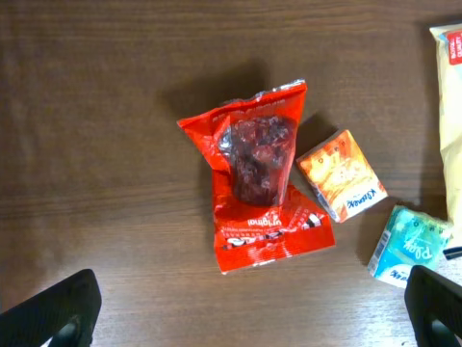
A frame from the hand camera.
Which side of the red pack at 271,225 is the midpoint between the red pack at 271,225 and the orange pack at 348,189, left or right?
right
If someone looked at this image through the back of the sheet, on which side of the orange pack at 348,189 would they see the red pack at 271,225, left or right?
right
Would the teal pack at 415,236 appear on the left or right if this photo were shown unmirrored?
right
